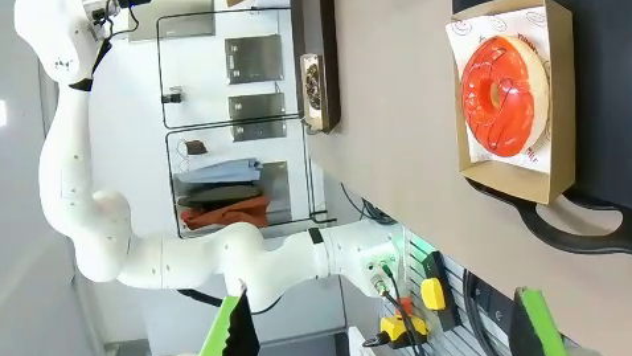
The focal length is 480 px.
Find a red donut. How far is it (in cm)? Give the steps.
Pixel: (504, 78)
Edges: (505, 37), (505, 156)
Size in pixels = 156 − 37 = 119 px
Real size ≈ 9.1 cm
Distance = focal length × real size ÷ size in pixels = 480 × 9.1 ÷ 119 = 36.7 cm
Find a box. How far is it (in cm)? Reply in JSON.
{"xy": [526, 184], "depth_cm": 35.2}
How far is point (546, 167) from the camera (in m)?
0.348
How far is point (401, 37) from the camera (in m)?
0.592
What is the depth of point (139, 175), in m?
3.854
